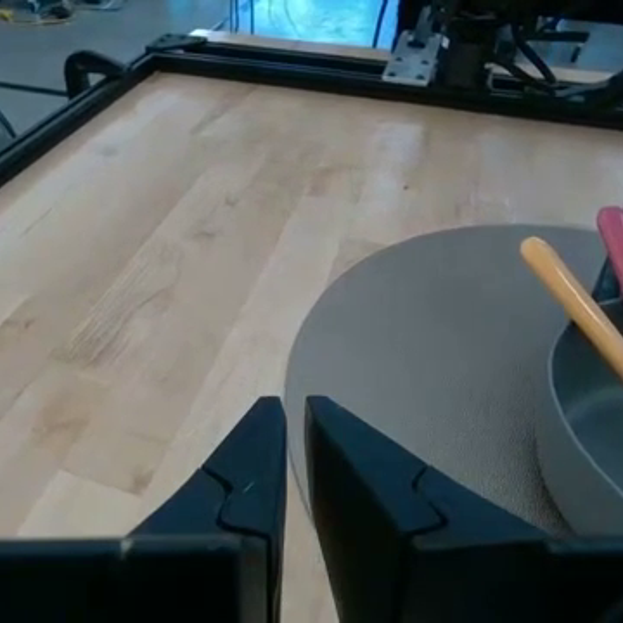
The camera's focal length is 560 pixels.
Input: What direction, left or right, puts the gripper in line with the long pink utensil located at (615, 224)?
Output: right
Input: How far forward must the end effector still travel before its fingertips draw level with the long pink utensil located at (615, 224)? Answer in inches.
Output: 7.4
